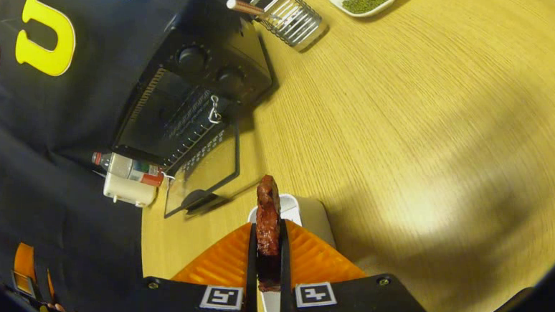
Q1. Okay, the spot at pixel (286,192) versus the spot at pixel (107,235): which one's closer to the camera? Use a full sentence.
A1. When the spot at pixel (286,192) and the spot at pixel (107,235) are compared by distance to the camera, the closer is the spot at pixel (286,192).

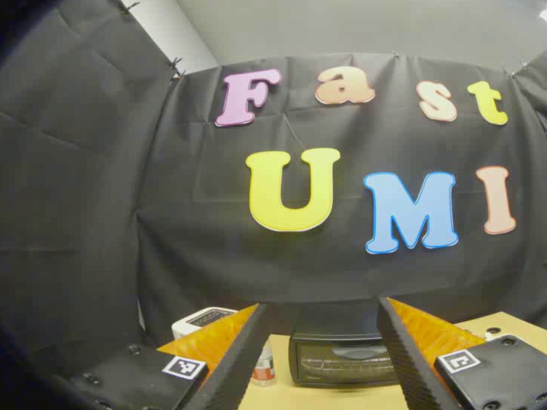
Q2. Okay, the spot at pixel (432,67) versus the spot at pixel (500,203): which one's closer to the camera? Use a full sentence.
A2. When the spot at pixel (432,67) and the spot at pixel (500,203) are compared by distance to the camera, the closer is the spot at pixel (500,203).

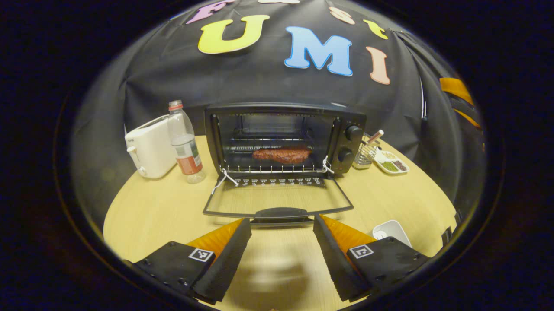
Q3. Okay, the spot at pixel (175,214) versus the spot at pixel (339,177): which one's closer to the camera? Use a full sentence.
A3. When the spot at pixel (175,214) and the spot at pixel (339,177) are compared by distance to the camera, the closer is the spot at pixel (175,214).

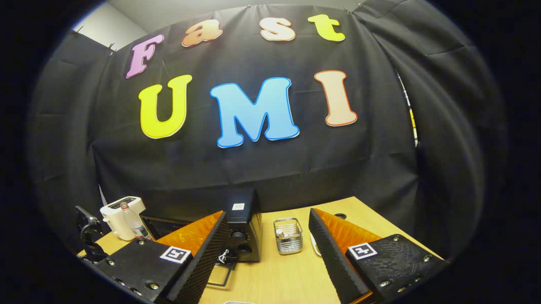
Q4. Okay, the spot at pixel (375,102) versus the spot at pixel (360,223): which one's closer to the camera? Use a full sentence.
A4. When the spot at pixel (375,102) and the spot at pixel (360,223) are compared by distance to the camera, the closer is the spot at pixel (360,223).

